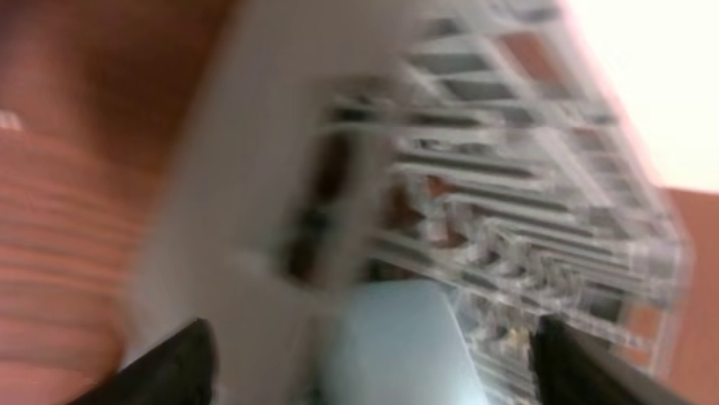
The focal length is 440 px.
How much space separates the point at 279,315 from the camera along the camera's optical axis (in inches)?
4.72

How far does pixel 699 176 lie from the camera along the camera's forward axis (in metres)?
0.548

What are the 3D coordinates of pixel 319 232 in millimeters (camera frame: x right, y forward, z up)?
(-11, 122, -8)

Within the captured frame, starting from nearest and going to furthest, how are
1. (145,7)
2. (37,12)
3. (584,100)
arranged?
1. (37,12)
2. (145,7)
3. (584,100)

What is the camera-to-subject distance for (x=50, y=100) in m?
0.146

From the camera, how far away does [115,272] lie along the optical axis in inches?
6.67

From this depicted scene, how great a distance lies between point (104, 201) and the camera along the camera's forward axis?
16.2cm

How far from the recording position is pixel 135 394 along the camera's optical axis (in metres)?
0.065

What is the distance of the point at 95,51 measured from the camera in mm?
152

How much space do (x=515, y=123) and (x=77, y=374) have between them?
255mm

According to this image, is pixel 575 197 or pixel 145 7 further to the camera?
pixel 575 197

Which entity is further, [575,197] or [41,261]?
[575,197]

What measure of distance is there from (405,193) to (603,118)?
0.115 metres

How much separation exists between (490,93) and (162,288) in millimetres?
191

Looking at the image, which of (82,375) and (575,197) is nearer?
(82,375)

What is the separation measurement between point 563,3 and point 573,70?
1.58 inches

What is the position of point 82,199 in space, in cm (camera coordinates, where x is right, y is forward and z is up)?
(-9.9, 15.8, 0.1)

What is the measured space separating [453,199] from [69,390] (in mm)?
226

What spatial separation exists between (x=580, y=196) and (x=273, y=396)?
0.307m

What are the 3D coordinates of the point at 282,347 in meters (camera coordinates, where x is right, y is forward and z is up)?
(-0.020, 0.115, -0.038)

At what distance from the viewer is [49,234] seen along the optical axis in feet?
0.501

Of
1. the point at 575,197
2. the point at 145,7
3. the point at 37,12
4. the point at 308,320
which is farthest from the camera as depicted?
the point at 575,197

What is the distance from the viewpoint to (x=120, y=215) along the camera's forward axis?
6.59 inches
